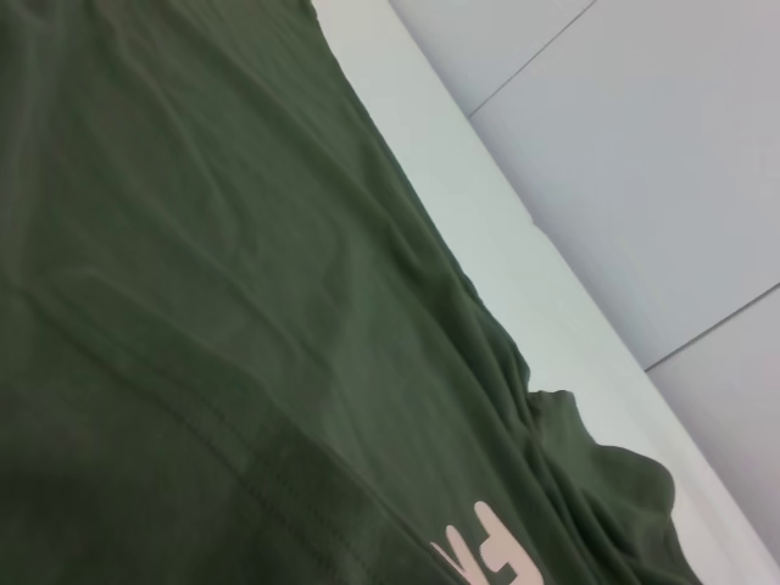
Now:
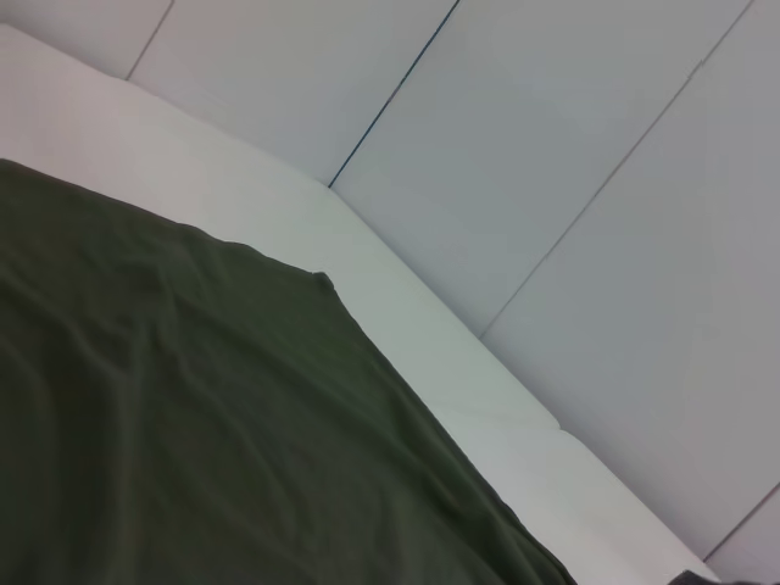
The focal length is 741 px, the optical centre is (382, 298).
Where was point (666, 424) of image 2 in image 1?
[640, 235]
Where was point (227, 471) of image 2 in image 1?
[160, 166]
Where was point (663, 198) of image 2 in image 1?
out of view
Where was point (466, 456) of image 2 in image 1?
[434, 223]
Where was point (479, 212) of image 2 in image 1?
out of view
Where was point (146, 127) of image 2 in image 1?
out of view
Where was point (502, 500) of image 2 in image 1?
[463, 271]
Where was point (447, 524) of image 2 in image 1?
[404, 281]
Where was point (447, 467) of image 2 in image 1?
[414, 225]
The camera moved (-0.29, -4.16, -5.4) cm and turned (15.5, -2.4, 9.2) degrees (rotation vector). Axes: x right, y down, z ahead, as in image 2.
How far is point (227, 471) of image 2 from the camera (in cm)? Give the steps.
Same point in image 1: (160, 166)
Lens distortion: small
Corrected for the turn = (160, 166) rotated by (-15.5, 2.4, -9.2) degrees = (193, 402)
Parallax in y = 402 − 471 = -69 px
Pixels from centre = 402 − 298 = 104 px
Depth = (focal length × move down − pixels from centre × move ahead) / parallax = (741 × (-4.16) − 104 × (-5.4)) / (-69) = (-3082.56 − (-561.6)) / (-69) = -2520.96 / (-69) = 36.5 cm
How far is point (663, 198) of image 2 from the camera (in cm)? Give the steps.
Same point in image 1: out of view, so can't triangulate
Depth ≈ 90.9 cm
